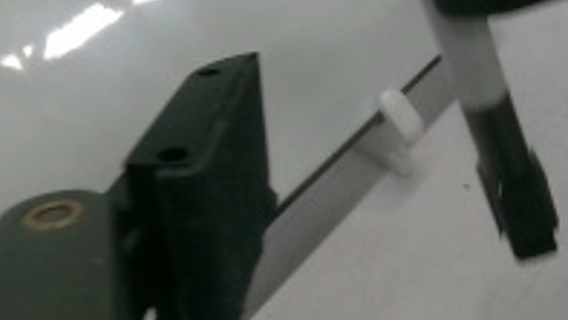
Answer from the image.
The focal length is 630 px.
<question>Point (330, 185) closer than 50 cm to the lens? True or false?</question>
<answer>True</answer>
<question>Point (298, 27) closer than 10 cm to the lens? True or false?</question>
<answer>False</answer>
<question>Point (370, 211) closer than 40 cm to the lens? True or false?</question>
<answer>True</answer>
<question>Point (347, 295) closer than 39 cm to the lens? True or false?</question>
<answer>True</answer>
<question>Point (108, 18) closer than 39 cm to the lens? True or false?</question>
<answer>True</answer>
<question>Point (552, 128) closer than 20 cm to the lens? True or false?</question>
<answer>False</answer>
